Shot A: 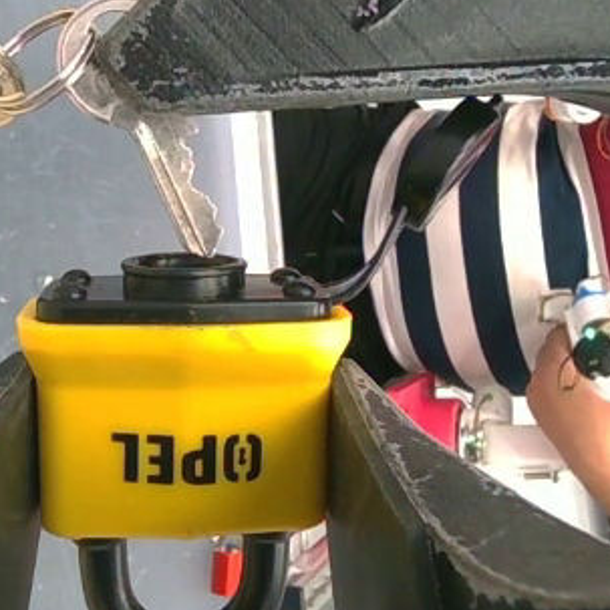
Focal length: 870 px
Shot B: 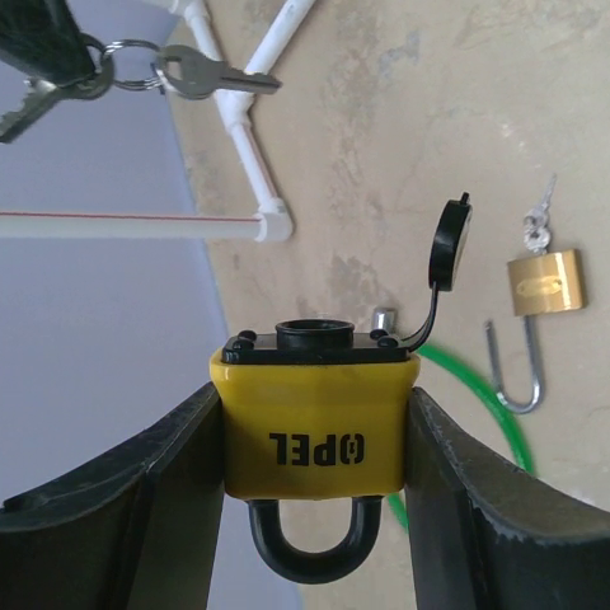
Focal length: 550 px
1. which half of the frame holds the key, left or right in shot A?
left
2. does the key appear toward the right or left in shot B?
left
